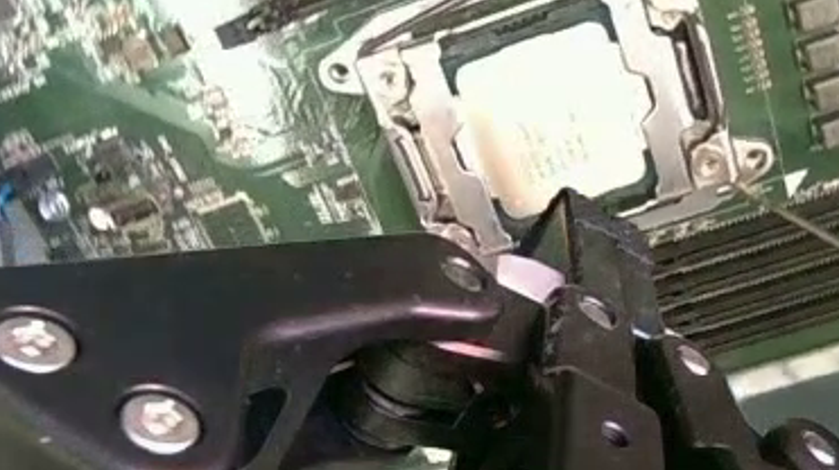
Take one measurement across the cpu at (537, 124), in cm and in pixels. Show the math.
True size: about 4.8 cm
Opposite edges: (460, 147), (644, 94)
Apparent size = sqrt((644 - 460)^2 + (147 - 94)^2) = 191 px
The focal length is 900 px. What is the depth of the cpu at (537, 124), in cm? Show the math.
Depth = focal length * true size / apparent size = 900 * 4.8 / 191 = 22.6 cm
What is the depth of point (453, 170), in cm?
23.3
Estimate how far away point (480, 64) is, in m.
0.219
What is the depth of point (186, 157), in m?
0.237
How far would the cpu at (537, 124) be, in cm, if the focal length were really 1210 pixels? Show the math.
Depth = focal length * true size / apparent size = 1210 * 4.8 / 191 = 30.4 cm
